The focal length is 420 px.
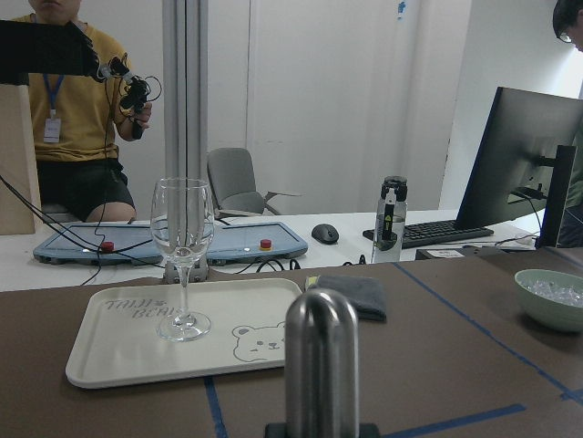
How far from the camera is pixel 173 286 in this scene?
65.8 cm

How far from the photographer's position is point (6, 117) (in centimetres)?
110.4

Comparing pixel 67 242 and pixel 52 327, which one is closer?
pixel 52 327

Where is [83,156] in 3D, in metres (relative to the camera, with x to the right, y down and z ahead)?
(-0.805, -0.251, 1.634)

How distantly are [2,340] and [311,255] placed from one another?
75.3 centimetres

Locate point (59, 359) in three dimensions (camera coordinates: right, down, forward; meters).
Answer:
(-0.267, 0.159, 0.486)

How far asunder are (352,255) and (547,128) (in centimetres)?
58.2

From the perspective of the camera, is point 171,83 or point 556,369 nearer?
point 556,369

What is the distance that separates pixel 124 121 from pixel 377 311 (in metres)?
1.39

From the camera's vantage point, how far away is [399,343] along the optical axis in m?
0.56

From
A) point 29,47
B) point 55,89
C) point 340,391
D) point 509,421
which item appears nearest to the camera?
point 340,391

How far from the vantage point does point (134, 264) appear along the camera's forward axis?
3.331 ft

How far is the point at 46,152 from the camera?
5.146ft

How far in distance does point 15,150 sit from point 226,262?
0.65m

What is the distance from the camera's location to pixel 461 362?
20.78 inches

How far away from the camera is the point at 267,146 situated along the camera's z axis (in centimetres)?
276.8

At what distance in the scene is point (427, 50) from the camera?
2.45 metres

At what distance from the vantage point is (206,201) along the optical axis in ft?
1.69

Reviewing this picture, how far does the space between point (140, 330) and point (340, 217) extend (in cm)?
106.4

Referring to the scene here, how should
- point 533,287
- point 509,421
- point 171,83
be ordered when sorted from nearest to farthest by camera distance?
point 509,421 < point 171,83 < point 533,287

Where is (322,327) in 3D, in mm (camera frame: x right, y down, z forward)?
(9, 31, 124)

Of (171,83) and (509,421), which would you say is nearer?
(509,421)

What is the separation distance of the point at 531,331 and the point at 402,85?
2240mm
